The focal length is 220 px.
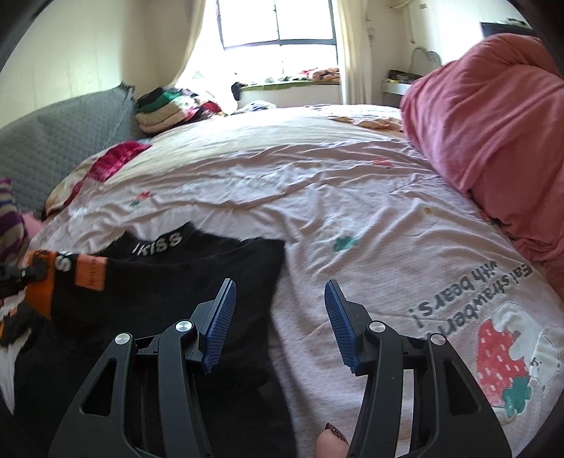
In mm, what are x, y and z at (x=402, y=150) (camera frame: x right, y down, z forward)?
(330, -218, 486)

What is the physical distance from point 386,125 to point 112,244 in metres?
0.940

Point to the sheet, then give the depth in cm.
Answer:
[352, 197], 33.7 cm

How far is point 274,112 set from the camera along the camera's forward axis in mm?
1238

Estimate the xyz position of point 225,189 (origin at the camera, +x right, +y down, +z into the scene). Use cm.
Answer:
(-11.1, -8.5, 42.5)

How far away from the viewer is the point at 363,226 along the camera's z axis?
10.87 inches

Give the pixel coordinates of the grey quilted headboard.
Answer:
[53,148]

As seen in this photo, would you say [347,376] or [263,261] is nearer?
[347,376]

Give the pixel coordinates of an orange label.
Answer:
[90,273]

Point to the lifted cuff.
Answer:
(41,296)

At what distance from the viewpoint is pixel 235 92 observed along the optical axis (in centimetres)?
219.6

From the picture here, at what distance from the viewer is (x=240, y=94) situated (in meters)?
2.238

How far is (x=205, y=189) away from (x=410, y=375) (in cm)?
46.1

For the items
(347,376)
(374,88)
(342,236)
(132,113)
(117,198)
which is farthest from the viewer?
(374,88)

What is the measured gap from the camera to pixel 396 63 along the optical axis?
6.383 feet

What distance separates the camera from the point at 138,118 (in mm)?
1400

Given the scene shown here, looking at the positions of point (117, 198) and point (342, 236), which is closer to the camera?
point (342, 236)

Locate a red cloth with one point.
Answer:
[116, 158]

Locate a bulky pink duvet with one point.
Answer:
(494, 105)

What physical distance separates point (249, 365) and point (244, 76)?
3164 mm

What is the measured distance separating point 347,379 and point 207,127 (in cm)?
137.1

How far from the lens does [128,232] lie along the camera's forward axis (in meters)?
0.310

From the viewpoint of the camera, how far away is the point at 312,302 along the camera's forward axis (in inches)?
7.61
